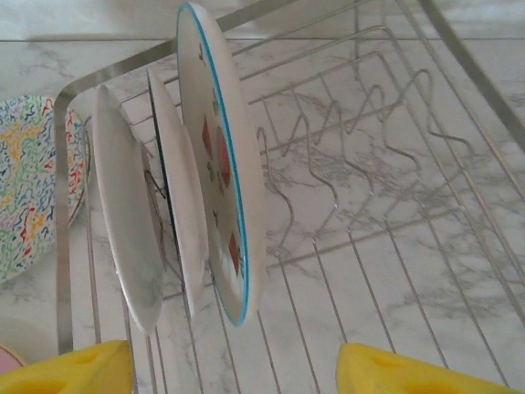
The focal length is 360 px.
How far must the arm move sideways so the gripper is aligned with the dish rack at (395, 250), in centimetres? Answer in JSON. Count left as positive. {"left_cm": -13.6}
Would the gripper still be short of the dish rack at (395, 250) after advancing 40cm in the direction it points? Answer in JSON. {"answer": false}
